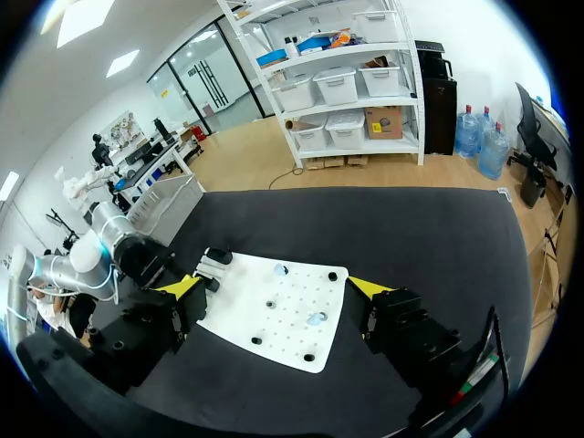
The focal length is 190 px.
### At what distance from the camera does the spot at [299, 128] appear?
5.1 ft

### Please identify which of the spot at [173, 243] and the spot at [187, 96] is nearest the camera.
the spot at [173, 243]

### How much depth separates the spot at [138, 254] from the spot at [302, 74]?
3.8 ft

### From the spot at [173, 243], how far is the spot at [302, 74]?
5.6 ft

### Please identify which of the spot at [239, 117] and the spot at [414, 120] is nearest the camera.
the spot at [414, 120]

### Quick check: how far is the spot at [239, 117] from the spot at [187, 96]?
4.8 ft

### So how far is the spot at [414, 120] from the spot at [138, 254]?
7.0 ft

